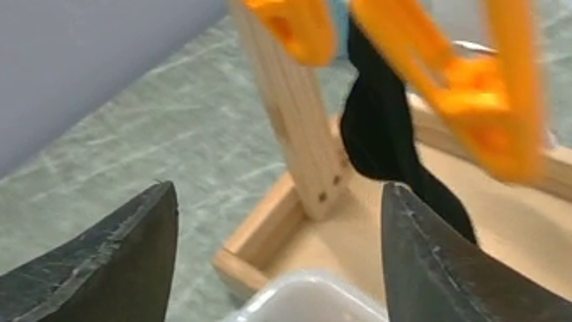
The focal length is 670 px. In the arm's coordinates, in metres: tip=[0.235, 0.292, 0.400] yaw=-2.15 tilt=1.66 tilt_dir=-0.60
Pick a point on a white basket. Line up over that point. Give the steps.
White basket: at (310, 317)
Going straight down, the gripper lands: below the picture
Error right in the picture ≈ -0.060 m
Error up in the picture ≈ 0.138 m
Picture right, in the arm's axes = (cos(yaw), sin(yaw)) = (cos(-2.15), sin(-2.15)) = (-0.547, -0.837)
Picture up, in the arm's axes = (-sin(yaw), cos(yaw)) = (0.837, -0.547)
Move = error right * picture right + error up * picture up = -0.060 * (-0.547, -0.837) + 0.138 * (0.837, -0.547) = (0.148, -0.025) m
Goal = tip + move = (0.235, 0.292) + (0.148, -0.025) = (0.383, 0.267) m
Length of the move = sqrt(0.148^2 + (-0.025)^2) = 0.150 m
Already lined up (within 0.02 m)? 0.150 >= 0.02, so no
